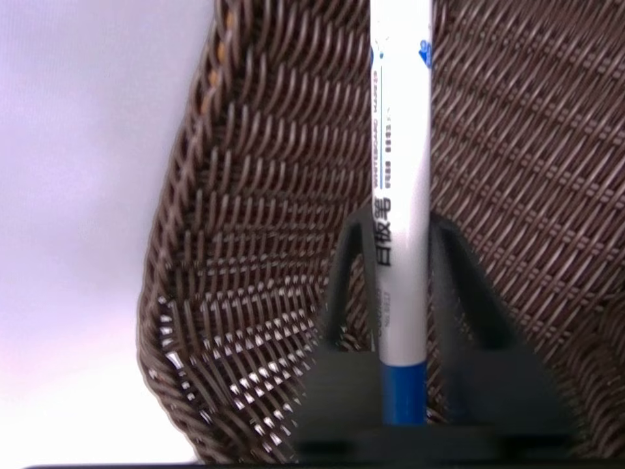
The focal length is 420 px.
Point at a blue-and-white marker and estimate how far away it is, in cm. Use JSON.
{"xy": [400, 18], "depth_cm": 14.3}
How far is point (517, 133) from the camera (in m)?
0.182
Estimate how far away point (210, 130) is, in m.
0.155
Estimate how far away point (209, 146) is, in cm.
15.9
